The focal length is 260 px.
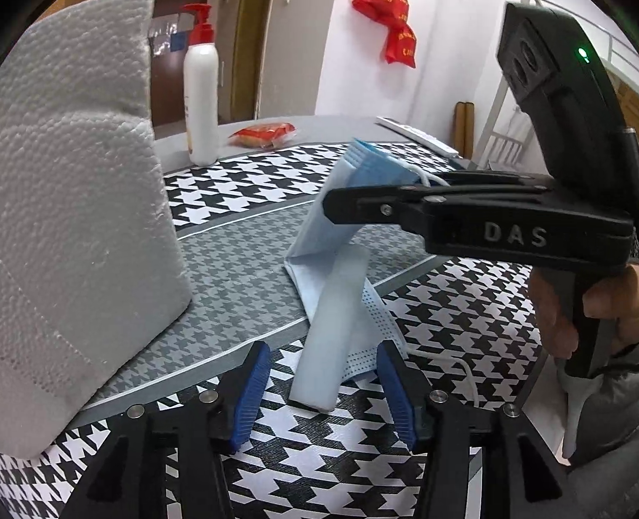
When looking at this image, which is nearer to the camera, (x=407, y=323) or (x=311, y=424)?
(x=311, y=424)

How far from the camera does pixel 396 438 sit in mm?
102

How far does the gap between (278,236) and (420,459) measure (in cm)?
17.4

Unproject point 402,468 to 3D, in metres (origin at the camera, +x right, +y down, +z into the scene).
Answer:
(0.040, 0.100, 0.090)

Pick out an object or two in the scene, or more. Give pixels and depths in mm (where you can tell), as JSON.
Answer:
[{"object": "big white paper-towel roll", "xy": [64, 205]}, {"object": "light blue face mask", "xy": [334, 256], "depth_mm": 166}]

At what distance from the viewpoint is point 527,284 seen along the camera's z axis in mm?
201

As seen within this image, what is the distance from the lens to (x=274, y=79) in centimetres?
145.8

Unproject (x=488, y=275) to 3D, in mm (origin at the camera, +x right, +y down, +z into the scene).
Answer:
(153, 12, 199)

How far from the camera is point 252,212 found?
0.697ft

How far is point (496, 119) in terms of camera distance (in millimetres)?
975

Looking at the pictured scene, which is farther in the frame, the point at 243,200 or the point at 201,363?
the point at 243,200

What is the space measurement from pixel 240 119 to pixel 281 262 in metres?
2.813

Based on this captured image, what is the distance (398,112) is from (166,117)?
119.62 inches

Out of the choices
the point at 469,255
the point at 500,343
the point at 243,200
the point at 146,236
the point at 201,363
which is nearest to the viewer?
the point at 469,255

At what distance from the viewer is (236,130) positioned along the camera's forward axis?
1.207 ft

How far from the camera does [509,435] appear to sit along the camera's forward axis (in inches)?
1.79

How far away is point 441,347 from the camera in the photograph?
0.469 feet

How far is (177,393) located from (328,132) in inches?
16.38
